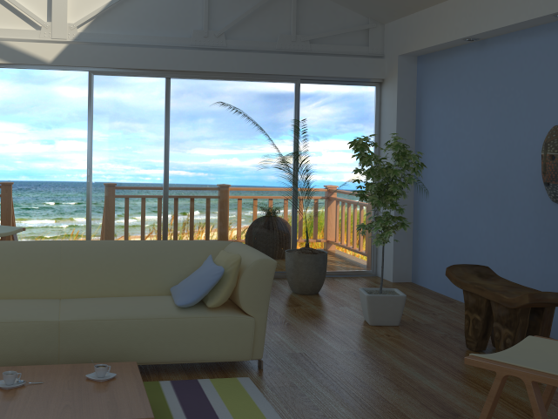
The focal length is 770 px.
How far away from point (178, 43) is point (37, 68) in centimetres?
132

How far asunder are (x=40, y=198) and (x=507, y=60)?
31.1 ft

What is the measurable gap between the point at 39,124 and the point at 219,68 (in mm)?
6949

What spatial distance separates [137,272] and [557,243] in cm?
288

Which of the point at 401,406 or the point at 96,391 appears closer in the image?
the point at 96,391

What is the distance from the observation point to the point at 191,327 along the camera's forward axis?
169 inches

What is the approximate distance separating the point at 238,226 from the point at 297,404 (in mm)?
3760

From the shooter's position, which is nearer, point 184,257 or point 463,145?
point 184,257

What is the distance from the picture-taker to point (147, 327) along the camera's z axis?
4.24 meters

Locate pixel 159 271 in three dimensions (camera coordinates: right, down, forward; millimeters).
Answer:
(-758, 392, 4891)

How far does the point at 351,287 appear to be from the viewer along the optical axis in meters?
7.32

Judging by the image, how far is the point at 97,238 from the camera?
7.21 meters

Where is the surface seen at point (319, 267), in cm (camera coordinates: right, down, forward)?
(35, 50, 680)

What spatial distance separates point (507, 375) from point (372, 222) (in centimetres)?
274

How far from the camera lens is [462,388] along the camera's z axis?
4.31 metres

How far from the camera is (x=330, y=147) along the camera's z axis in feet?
25.6

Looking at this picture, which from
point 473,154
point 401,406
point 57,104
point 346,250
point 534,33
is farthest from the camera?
point 57,104

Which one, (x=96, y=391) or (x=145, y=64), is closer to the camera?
(x=96, y=391)

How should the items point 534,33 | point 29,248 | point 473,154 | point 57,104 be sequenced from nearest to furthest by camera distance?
point 29,248 → point 534,33 → point 473,154 → point 57,104

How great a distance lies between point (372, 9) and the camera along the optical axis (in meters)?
7.45

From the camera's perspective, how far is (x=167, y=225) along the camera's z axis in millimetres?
7378

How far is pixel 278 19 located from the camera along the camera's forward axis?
7.53 meters

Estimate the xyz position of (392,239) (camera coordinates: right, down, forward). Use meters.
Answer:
(1.10, 0.29, 7.64)
